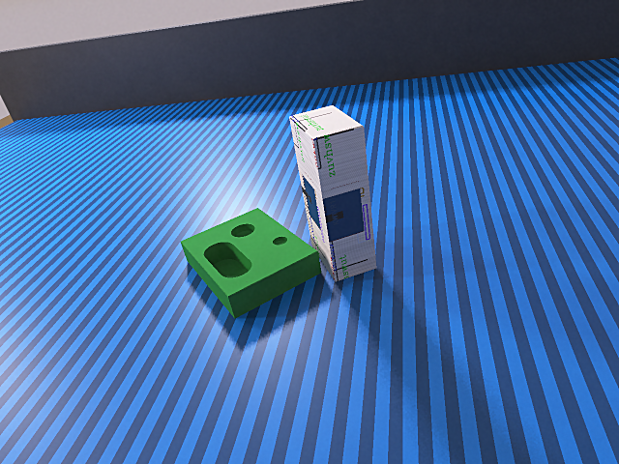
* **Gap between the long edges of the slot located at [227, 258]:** 28 millimetres
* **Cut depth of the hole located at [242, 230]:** 8 millimetres
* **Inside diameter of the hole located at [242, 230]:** 23 millimetres
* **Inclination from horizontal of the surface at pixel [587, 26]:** 90 degrees
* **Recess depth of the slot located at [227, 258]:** 20 millimetres
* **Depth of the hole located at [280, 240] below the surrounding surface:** 4 millimetres
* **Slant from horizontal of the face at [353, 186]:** 90 degrees
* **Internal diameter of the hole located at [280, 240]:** 13 millimetres
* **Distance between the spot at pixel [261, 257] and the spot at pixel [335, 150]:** 120 millimetres
